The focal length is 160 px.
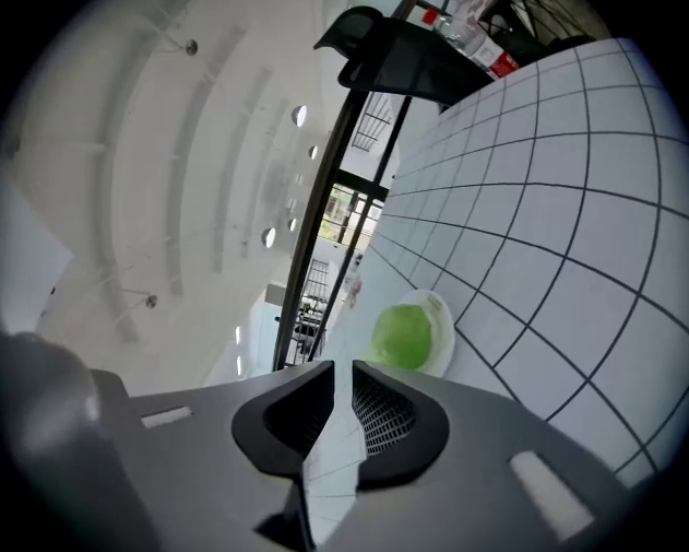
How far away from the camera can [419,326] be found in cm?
20.1

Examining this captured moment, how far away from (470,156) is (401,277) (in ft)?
0.832

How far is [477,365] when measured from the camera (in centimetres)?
12.8

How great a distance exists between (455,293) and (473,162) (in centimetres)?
20.8

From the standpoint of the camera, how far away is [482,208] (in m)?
0.169

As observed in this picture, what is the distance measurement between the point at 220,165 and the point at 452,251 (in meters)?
4.409

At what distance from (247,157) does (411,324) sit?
504.1cm

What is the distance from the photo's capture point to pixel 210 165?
2.396 meters

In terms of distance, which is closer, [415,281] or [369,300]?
[415,281]

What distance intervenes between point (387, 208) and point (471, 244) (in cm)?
38.3

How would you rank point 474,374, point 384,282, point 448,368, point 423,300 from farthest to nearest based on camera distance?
1. point 384,282
2. point 423,300
3. point 448,368
4. point 474,374

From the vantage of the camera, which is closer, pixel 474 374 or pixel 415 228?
pixel 474 374

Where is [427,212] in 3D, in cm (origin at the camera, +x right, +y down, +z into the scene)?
(16.3, -12.5, 29.2)

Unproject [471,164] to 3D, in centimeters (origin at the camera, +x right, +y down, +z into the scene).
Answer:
(20.0, -17.7, 19.3)

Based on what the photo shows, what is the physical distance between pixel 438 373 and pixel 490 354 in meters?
0.071

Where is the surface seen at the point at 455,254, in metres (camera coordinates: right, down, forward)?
(0.155, -0.031, 0.203)

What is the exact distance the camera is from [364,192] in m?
0.644

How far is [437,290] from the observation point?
0.728 ft

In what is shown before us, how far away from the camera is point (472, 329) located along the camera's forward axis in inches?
5.89

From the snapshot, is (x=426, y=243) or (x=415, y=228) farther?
(x=415, y=228)

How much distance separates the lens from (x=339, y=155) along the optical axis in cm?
57.0

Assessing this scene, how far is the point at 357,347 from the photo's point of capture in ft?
1.423

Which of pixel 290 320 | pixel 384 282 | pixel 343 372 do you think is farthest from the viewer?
pixel 290 320
